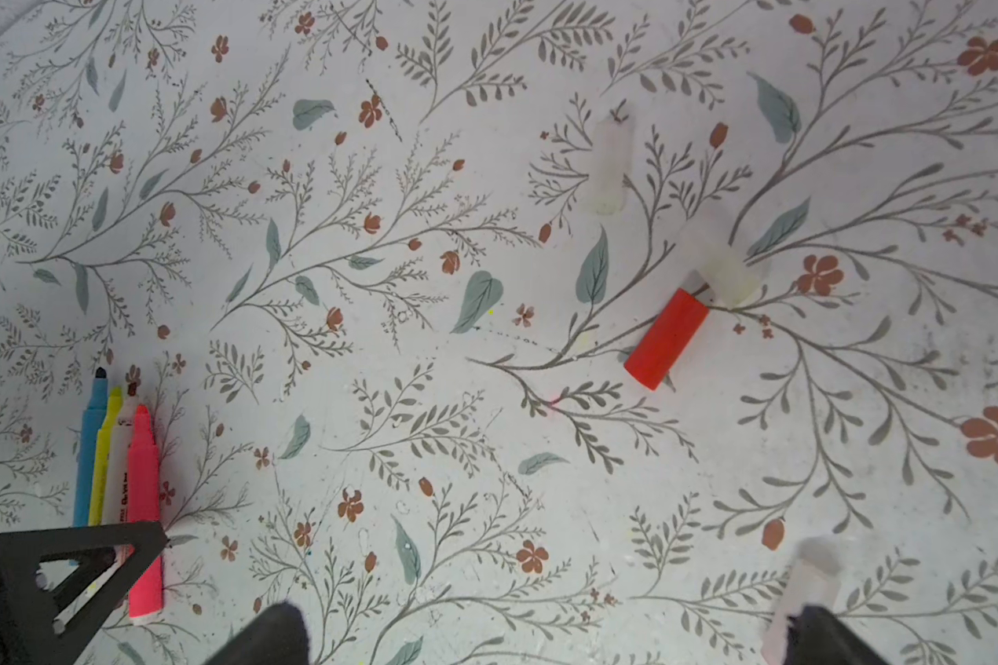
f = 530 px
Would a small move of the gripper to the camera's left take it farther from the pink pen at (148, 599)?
no
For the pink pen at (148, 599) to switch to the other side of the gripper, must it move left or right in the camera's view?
right
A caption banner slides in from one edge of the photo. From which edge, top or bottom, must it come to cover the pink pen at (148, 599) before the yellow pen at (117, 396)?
bottom
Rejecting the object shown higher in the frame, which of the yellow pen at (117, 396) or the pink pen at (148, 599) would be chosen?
the pink pen
